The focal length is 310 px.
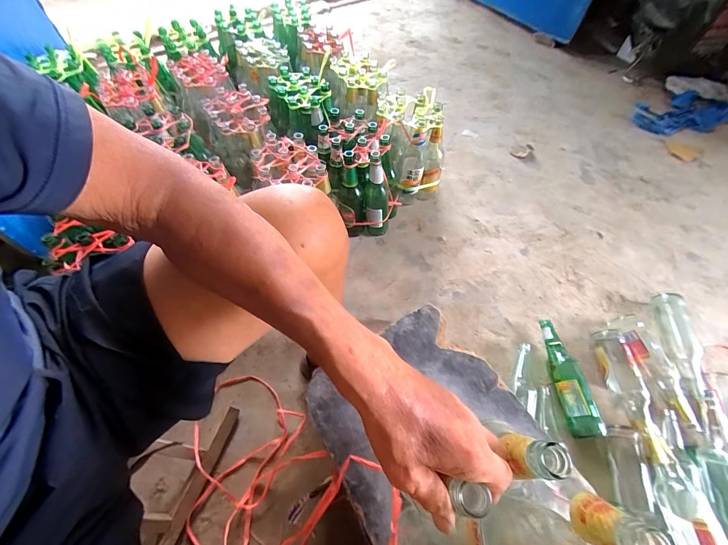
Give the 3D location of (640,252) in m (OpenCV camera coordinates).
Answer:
(0.912, -0.065, 1.021)

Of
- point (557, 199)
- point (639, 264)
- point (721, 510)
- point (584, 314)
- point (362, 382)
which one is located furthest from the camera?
point (557, 199)

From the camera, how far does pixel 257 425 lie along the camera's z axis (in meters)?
0.679

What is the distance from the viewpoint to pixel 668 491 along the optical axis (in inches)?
22.80

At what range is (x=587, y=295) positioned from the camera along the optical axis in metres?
0.905

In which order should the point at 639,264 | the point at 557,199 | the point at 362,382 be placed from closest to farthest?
the point at 362,382 → the point at 639,264 → the point at 557,199

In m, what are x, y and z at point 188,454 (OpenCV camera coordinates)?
(-0.338, 0.351, 0.596)

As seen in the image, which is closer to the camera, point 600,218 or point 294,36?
point 600,218

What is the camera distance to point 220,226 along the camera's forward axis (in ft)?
0.796

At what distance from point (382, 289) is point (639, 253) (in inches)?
34.32

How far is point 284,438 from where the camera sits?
65.3 centimetres

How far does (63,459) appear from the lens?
277 mm

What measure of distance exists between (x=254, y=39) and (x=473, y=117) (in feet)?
3.069

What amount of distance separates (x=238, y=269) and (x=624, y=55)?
2675 mm

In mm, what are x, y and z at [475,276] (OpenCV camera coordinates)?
(324, 13, 902)

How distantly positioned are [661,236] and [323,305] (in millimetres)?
1333

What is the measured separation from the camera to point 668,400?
71.3cm

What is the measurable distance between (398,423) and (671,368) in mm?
900

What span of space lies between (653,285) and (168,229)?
1278 millimetres

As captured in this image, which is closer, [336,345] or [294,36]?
[336,345]

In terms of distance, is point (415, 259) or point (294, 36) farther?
point (294, 36)

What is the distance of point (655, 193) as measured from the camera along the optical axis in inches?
46.62

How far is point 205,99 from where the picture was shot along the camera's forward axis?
0.890 metres
